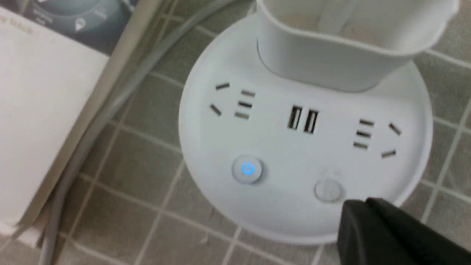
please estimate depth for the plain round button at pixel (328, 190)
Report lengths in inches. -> 6.7 in
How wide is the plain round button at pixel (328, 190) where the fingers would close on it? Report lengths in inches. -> 0.6 in
